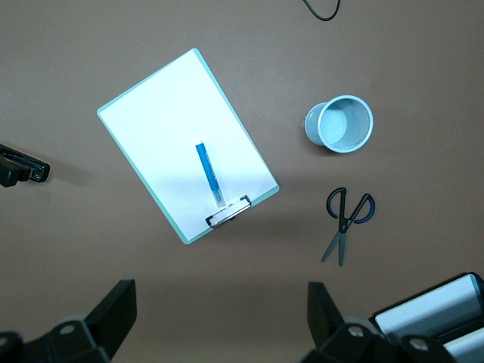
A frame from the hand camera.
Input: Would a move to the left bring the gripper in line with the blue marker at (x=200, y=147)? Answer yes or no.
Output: yes
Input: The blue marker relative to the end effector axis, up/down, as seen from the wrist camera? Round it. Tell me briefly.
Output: Looks like 8 cm up.
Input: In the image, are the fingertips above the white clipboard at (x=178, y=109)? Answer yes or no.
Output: No.
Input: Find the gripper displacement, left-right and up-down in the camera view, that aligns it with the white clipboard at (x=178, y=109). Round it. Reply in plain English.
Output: 11 cm to the left and 15 cm up in the gripper's own frame.
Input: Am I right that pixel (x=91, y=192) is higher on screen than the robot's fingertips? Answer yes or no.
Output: Yes.
